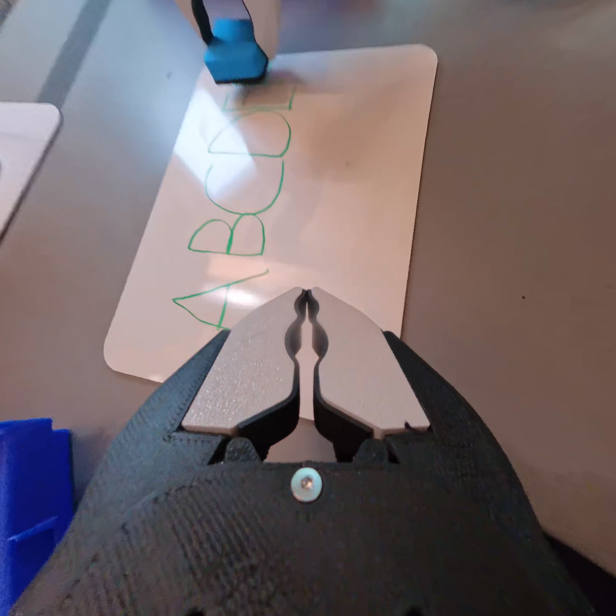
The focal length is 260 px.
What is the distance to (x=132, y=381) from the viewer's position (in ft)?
0.67

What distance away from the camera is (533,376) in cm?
15.6

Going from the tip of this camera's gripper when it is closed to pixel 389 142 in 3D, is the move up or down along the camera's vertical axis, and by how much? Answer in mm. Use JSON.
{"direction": "up", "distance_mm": 126}

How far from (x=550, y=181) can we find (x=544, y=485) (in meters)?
0.19

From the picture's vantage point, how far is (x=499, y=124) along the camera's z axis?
197mm

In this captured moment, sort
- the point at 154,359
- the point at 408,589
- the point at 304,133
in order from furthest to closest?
the point at 304,133 → the point at 154,359 → the point at 408,589

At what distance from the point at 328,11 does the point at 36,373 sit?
439 mm

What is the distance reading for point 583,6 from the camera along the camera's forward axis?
207mm

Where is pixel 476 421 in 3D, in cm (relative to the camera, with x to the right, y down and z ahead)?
(4.3, 2.9, 6.6)

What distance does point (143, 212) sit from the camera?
0.800ft

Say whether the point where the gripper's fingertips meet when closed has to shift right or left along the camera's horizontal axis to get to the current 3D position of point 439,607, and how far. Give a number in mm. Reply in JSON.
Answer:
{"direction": "right", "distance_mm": 19}

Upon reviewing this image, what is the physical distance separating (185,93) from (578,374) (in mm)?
408

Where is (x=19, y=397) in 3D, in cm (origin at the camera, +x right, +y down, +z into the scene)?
(-24.7, 7.7, 22.1)

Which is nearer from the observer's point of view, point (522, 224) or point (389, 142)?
point (522, 224)

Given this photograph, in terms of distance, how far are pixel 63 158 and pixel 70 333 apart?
20.3cm

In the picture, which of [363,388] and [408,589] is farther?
[363,388]

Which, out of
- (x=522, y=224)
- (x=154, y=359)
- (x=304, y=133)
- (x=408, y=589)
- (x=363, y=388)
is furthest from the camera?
(x=304, y=133)

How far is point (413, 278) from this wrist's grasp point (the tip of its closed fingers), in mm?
85

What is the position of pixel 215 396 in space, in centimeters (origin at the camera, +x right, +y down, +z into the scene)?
(-2.6, 2.4, 7.1)

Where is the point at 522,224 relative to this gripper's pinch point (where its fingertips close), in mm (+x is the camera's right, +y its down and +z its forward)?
(147, -48, 33)

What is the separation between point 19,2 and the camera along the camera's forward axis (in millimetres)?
386

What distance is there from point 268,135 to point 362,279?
0.16 meters

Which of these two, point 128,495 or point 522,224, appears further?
point 522,224

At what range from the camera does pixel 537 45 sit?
20.6 centimetres

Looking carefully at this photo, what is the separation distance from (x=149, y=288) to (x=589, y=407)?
314mm

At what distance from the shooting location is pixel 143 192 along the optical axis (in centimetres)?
24.9

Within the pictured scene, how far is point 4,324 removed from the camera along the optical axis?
0.24 meters
